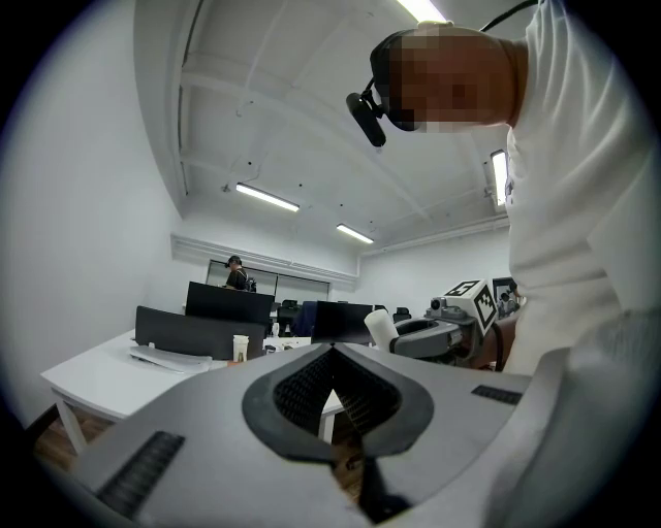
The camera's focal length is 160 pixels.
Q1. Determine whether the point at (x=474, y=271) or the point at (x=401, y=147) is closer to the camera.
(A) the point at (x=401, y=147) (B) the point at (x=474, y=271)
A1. A

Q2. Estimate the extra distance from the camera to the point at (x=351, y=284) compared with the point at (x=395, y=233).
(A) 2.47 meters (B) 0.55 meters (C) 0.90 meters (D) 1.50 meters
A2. C

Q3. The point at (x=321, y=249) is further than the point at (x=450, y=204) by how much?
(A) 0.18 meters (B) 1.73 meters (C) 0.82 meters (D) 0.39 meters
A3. B

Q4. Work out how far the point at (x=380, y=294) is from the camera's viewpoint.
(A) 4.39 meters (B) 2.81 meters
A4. A

